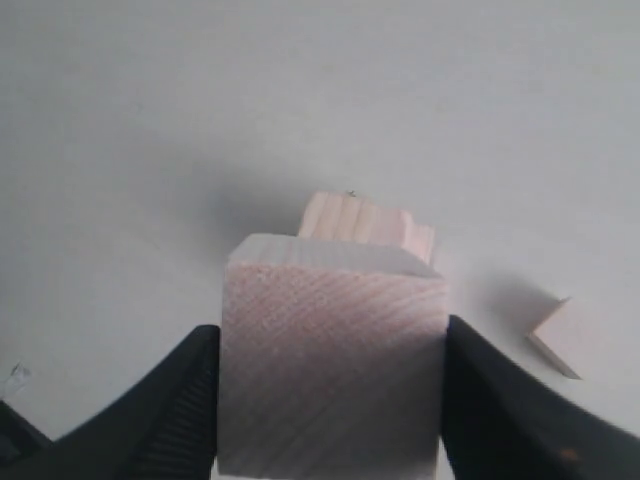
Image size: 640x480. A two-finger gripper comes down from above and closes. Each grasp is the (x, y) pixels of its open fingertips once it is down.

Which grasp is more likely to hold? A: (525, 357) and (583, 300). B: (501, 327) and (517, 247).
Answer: A

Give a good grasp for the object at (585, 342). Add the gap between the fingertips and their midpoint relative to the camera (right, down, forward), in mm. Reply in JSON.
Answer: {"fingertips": [[546, 292], [588, 393]], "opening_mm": 72, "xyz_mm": [178, 87, 356]}

